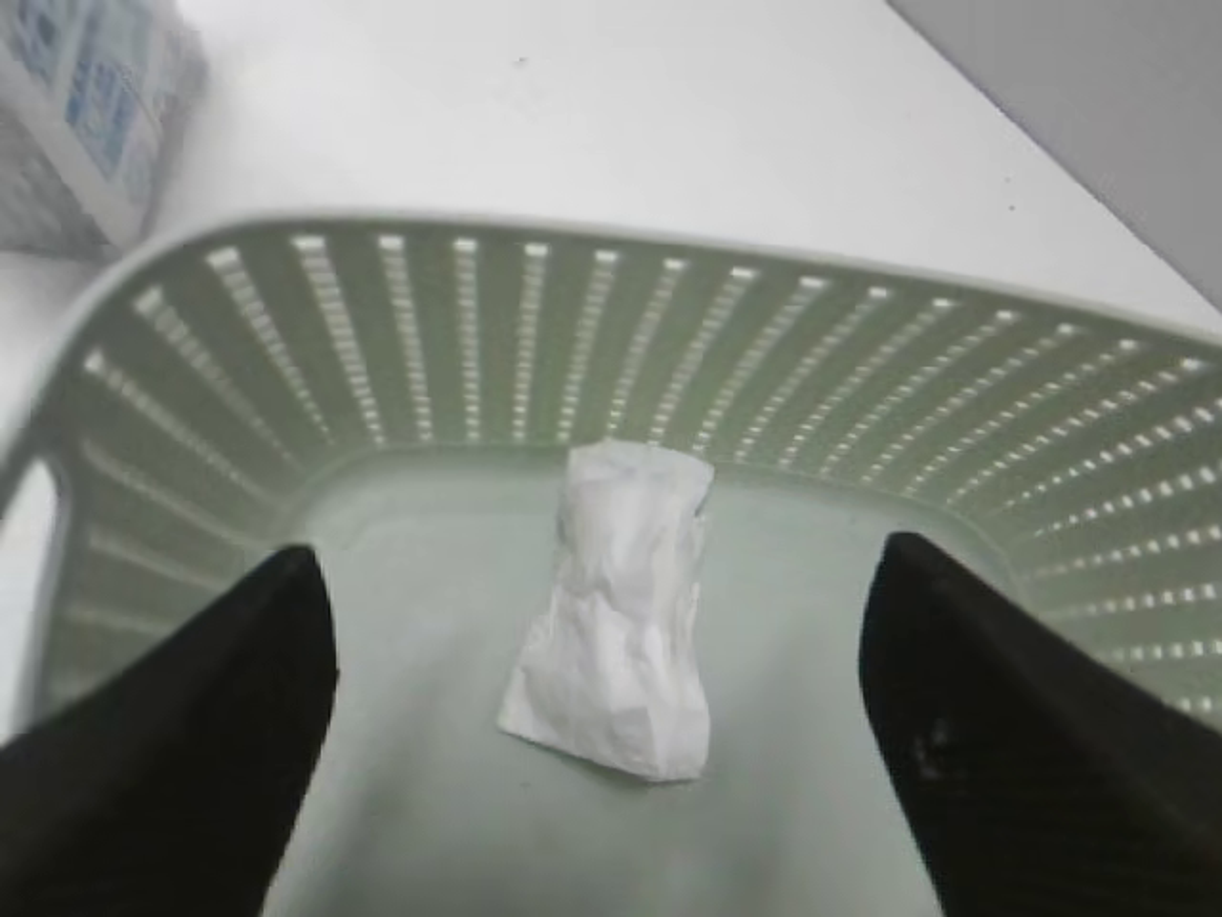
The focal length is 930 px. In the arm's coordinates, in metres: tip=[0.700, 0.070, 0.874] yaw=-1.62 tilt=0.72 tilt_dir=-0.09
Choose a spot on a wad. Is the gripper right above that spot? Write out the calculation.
Wad: at (594, 572)
Going straight down, the gripper lands at: (587, 652)
Error right in the picture ≈ 0.001 m
Error up in the picture ≈ 0.016 m
Picture right, in the arm's axes = (cos(yaw), sin(yaw)) = (cos(-1.62), sin(-1.62)) = (-0.049, -0.999)
Picture up, in the arm's axes = (-sin(yaw), cos(yaw)) = (0.999, -0.049)
Move = error right * picture right + error up * picture up = 0.001 * (-0.049, -0.999) + 0.016 * (0.999, -0.049) = (0.016, -0.002) m
Target = tip + move = (0.700, 0.070) + (0.016, -0.002) = (0.716, 0.068) m
Distance to move = sqrt(0.016^2 + (-0.002)^2) = 0.016 m
Lined up (within 0.02 m)? 0.016 < 0.02, so yes
